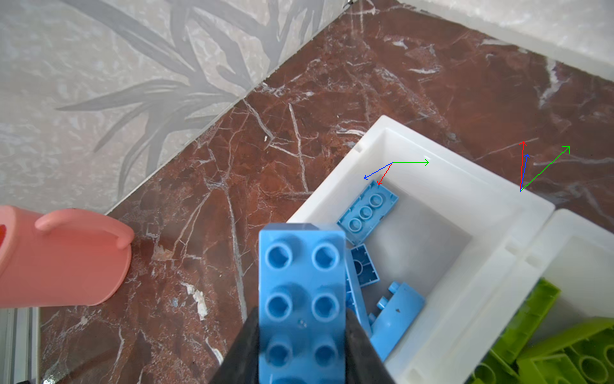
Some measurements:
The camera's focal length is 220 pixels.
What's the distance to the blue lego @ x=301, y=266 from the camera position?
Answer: about 7.8 centimetres
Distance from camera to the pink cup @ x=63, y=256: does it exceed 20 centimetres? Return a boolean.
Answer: true
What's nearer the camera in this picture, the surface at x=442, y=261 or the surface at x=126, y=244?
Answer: the surface at x=442, y=261
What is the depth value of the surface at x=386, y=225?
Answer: about 22.1 centimetres
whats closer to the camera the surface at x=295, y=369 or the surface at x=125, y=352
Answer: the surface at x=295, y=369
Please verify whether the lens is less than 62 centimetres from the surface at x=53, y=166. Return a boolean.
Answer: true
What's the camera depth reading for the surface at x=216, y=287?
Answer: about 25.4 centimetres
